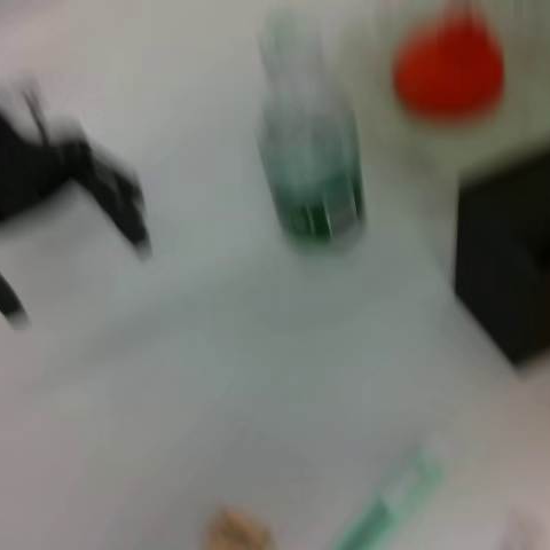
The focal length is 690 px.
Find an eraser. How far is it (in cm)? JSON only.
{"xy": [237, 531], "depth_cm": 38.6}
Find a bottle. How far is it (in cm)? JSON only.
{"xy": [312, 172], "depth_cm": 44.7}
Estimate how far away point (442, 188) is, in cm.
53.1
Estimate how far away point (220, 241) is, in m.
0.534
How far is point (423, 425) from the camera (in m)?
0.408
